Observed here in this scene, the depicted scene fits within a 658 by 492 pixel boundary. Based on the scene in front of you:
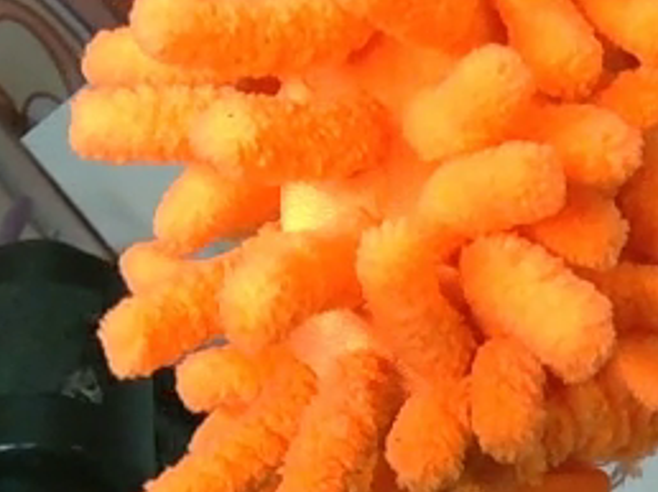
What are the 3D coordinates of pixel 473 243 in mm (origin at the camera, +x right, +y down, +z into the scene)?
(14, 0, 98)

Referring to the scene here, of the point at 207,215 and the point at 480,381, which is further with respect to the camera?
the point at 207,215

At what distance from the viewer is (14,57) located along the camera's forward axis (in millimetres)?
620

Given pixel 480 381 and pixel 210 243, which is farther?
pixel 210 243

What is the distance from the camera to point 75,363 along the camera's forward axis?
0.284m

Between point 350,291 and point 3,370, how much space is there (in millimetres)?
198

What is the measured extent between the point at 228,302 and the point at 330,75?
0.081 ft

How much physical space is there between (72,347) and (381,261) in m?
0.205

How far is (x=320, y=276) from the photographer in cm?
10.1

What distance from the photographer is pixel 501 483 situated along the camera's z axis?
0.101 meters

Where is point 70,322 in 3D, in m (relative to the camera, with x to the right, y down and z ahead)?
(-0.069, 0.022, 0.292)

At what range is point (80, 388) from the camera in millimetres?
280

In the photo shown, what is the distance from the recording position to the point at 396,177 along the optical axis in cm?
10.3

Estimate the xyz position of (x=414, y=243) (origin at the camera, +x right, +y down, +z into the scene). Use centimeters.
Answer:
(0.8, 0.0, 9.8)

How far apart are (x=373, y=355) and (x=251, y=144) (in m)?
0.023

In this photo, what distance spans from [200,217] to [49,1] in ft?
1.745

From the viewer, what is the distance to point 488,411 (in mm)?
93

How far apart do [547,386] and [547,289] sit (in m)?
0.014

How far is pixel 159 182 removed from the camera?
1.679 feet

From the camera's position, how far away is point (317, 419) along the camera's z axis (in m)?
0.100
